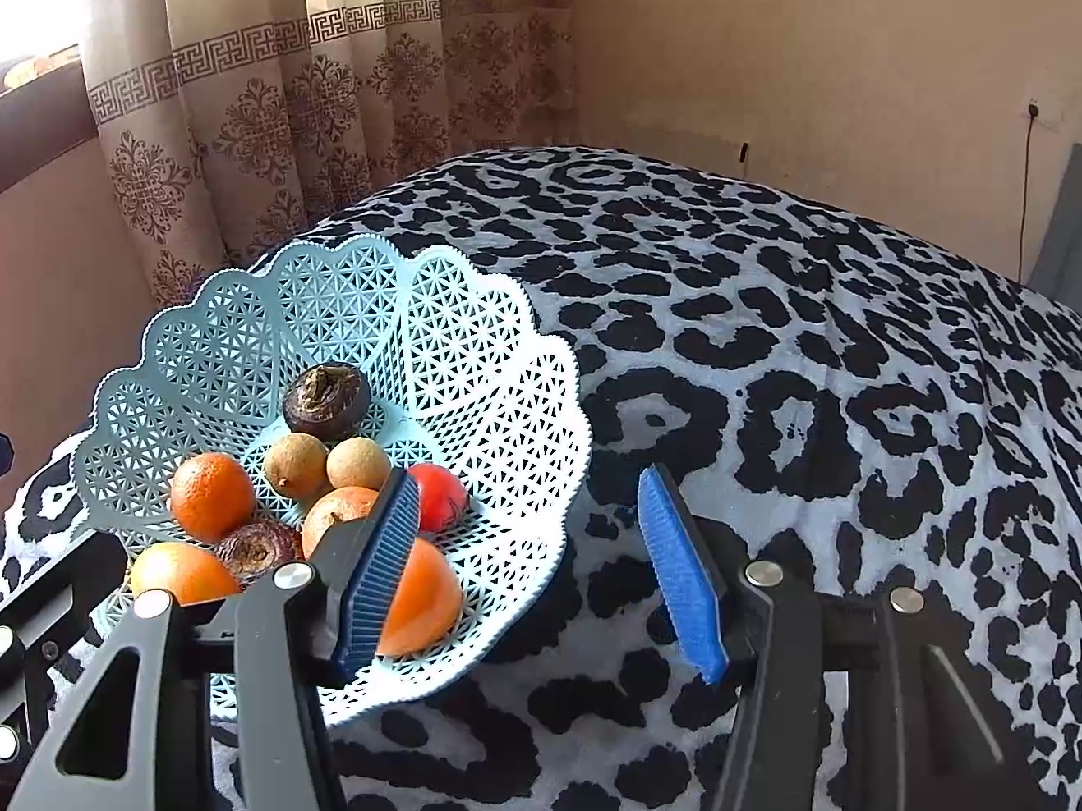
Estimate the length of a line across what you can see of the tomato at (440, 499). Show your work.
Physical size: about 2.5 cm
Opposite edges: (433, 463), (446, 528)
Size in pixels = sqrt((446 - 433)^2 + (528 - 463)^2) = 66 px
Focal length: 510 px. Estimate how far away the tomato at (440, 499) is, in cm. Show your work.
Depth = focal length * physical size / size in pixels = 510 * 2.5 / 66 = 19.3 cm
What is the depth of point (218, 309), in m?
0.222
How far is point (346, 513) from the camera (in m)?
0.162
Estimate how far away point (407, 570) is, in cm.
13.3
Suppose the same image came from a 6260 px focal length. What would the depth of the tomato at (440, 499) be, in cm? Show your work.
Depth = focal length * physical size / size in pixels = 6260 * 2.5 / 66 = 237.1 cm
